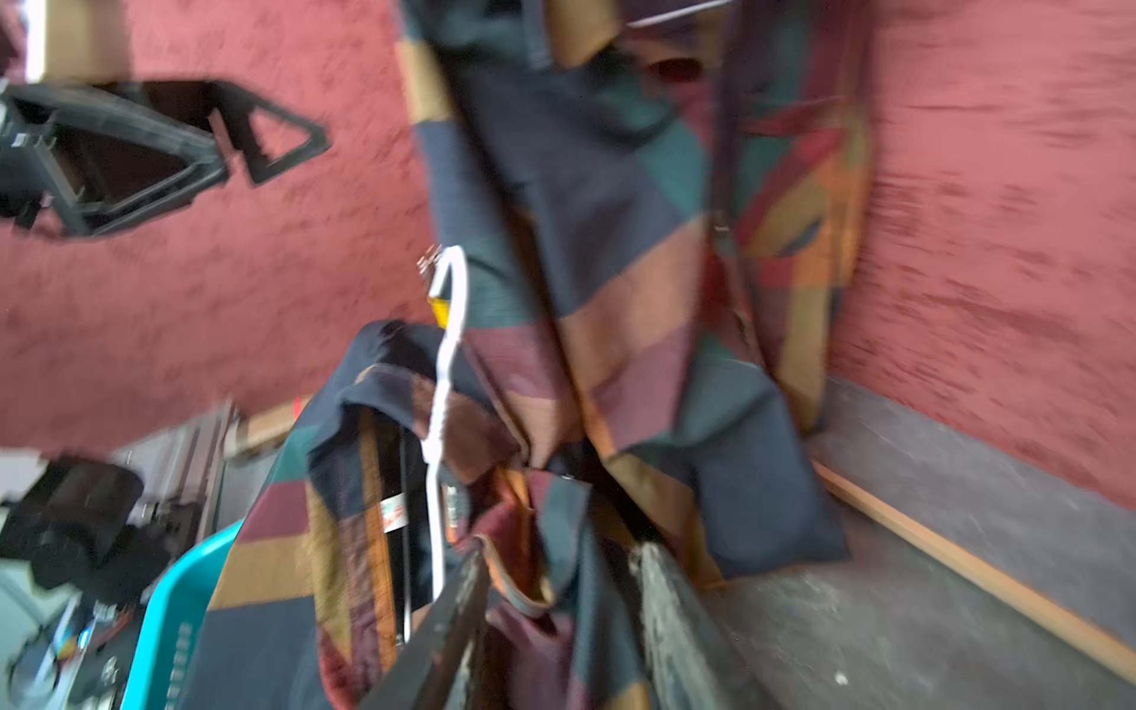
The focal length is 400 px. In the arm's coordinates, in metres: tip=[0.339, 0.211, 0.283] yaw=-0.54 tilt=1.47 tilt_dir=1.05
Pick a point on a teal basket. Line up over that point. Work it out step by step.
Teal basket: at (183, 593)
Where the gripper would land: below the picture
Offset right in the picture ≈ -0.322 m
Offset up in the picture ≈ 0.110 m
Picture right, in the arm's axes = (cos(yaw), sin(yaw)) = (cos(-0.54), sin(-0.54)) = (0.858, -0.514)
Picture up, in the arm's axes = (-sin(yaw), cos(yaw)) = (0.514, 0.858)
Move = offset right × picture right + offset up × picture up = -0.322 × (0.858, -0.514) + 0.110 × (0.514, 0.858) = (-0.220, 0.260) m
Target = tip + move = (0.339, 0.211) + (-0.220, 0.260) = (0.119, 0.471) m
Length of the move = √((-0.220)² + 0.260²) = 0.341 m
Lined up before moving (within 0.02 m)? 0.341 ≥ 0.02, so no
